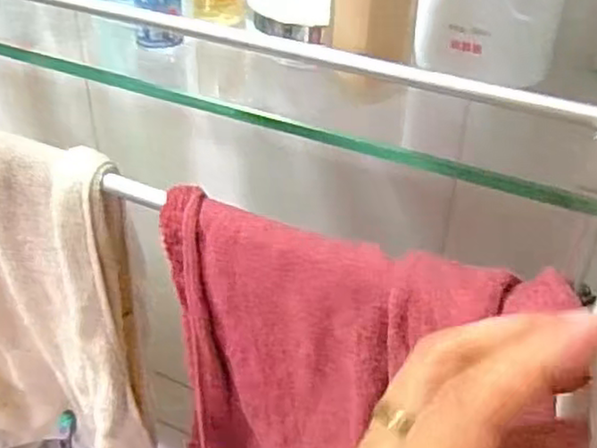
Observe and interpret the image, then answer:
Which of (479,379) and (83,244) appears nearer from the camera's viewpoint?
(479,379)

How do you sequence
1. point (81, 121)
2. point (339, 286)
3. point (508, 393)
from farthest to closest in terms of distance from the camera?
point (81, 121)
point (339, 286)
point (508, 393)

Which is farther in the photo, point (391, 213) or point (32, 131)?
point (32, 131)

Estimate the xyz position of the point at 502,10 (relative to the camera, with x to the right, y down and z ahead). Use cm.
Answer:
(8.9, -9.3, 29.0)

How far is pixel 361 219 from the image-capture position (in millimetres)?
458

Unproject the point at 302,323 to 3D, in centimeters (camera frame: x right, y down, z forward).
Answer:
(0.2, 5.3, 36.8)

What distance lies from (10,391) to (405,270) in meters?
0.507

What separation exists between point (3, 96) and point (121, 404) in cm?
29.7

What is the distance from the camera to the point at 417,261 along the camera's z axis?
1.040 feet

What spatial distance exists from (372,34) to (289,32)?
0.059 meters

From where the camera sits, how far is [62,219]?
15.76 inches

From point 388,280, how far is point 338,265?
2.8 cm

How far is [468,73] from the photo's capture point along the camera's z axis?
30.7cm

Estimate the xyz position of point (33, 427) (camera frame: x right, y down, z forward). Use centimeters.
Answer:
(-27.5, 21.1, 72.2)

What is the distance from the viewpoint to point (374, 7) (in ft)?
0.882

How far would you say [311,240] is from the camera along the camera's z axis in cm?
34.2

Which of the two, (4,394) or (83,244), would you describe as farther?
(4,394)

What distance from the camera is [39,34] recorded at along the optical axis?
1.586ft

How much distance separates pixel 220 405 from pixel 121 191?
150 millimetres

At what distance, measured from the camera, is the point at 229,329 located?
39.7 cm

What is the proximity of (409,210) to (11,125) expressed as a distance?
0.378 m

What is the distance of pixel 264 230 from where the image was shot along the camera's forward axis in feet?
1.160

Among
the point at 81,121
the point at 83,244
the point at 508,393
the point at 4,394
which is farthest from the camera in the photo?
the point at 4,394
